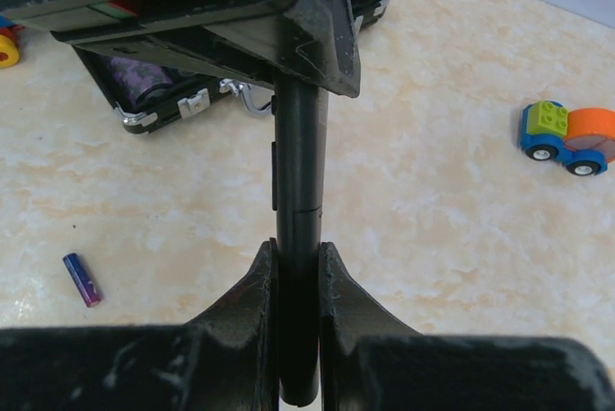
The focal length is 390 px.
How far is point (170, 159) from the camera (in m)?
0.34
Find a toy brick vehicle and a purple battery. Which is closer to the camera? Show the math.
Toy brick vehicle: pixel (575, 137), depth ~ 38.5 cm
Purple battery: pixel (71, 260), depth ~ 29.1 cm
Comparison: 29.1 < 38.5
Closer: purple battery
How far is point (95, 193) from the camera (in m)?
0.32
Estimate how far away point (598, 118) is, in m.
0.38
